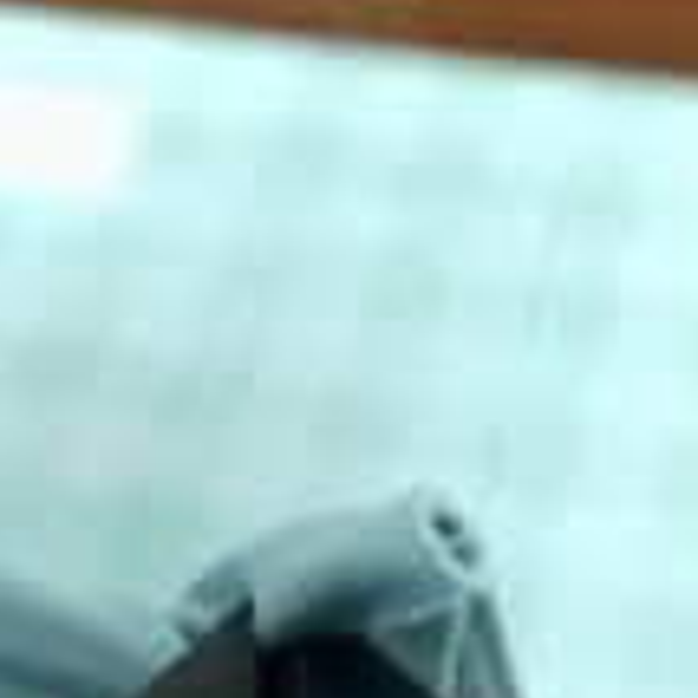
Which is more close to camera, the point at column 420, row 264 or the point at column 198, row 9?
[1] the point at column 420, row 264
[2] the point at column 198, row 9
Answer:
1
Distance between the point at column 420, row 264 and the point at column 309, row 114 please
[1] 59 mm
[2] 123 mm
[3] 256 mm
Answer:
2
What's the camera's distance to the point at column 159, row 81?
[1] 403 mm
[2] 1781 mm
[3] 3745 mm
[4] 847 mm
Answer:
4
